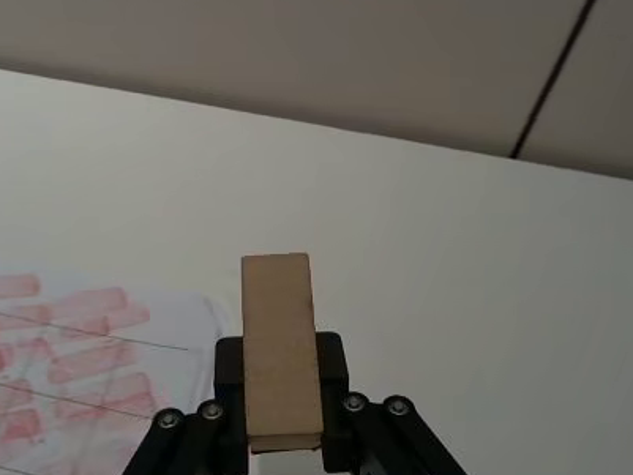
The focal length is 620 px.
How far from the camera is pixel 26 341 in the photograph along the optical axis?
292 mm

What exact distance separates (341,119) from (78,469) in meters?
0.260

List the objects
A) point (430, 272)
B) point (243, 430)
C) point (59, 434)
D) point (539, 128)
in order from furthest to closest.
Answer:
1. point (539, 128)
2. point (430, 272)
3. point (59, 434)
4. point (243, 430)

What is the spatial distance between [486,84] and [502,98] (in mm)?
14

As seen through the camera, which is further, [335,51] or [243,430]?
[335,51]

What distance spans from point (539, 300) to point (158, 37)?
27.7 centimetres

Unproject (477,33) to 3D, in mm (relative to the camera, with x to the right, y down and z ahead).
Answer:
(91, -116, 353)

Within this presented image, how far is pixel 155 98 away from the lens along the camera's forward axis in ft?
1.290

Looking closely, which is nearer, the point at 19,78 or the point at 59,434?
the point at 59,434

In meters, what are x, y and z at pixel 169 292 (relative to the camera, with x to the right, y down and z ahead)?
(-0.075, 0.028, 0.315)

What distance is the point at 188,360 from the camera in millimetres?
298

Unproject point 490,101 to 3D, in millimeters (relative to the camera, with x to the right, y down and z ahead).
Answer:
(106, -84, 385)

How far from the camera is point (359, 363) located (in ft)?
1.016

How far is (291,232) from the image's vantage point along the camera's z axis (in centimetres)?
34.5

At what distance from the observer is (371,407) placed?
151mm

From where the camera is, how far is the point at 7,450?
0.267 metres

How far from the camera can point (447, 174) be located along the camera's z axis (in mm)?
386

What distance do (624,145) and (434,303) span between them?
0.169 m

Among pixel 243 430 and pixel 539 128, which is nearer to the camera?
pixel 243 430

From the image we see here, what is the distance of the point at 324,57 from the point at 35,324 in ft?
0.740

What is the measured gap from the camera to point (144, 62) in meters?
0.401

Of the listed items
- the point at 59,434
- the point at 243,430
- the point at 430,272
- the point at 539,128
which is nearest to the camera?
the point at 243,430

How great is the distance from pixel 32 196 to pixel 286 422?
24.8cm
